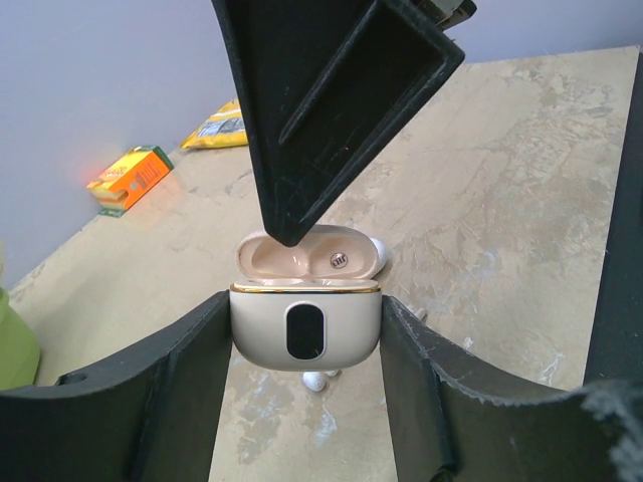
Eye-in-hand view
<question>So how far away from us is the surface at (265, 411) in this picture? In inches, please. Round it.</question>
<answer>~12in</answer>
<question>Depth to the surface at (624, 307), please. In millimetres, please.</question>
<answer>~260mm</answer>
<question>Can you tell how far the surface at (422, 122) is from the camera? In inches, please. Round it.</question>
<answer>~20in</answer>
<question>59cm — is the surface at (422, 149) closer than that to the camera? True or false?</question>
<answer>true</answer>
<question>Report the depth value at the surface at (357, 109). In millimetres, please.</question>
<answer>~108mm</answer>
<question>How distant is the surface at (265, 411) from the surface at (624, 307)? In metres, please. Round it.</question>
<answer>~0.26m</answer>
